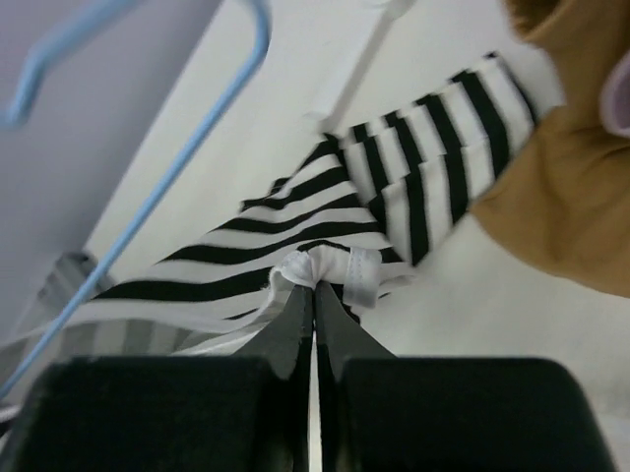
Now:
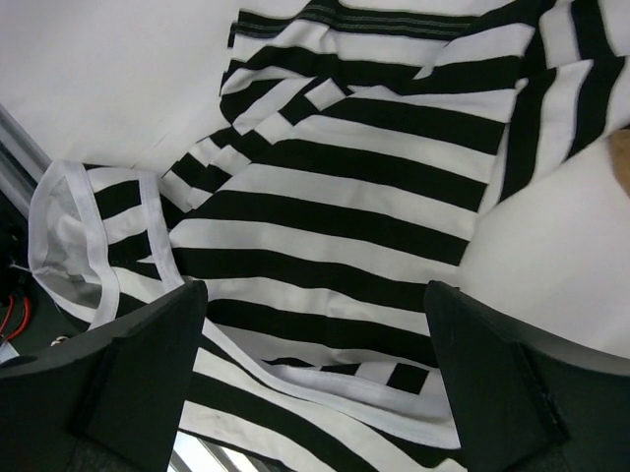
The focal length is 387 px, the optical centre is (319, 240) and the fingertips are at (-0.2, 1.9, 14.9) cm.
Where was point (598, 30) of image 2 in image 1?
[412, 146]
